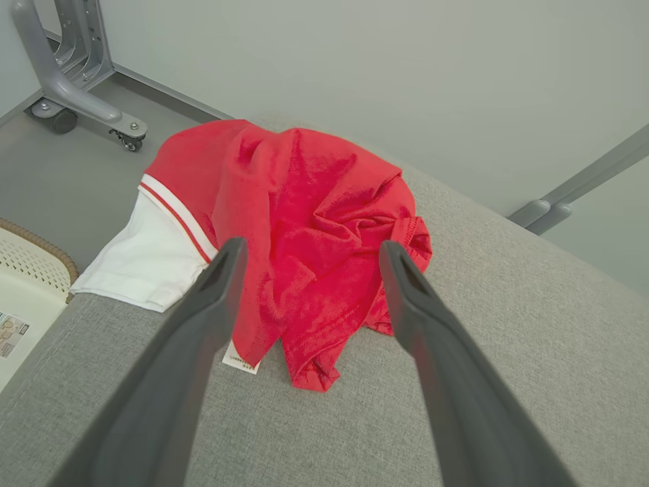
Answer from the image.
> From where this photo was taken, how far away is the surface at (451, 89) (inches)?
It's roughly 21.3 in from the lens.
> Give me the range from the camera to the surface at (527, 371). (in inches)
It's roughly 10.6 in from the lens.
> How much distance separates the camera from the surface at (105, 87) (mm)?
Close to 706 mm.
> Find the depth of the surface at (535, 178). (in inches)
25.2 in.
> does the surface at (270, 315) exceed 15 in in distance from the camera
No.
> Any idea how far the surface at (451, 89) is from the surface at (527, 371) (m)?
Approximately 0.446 m.
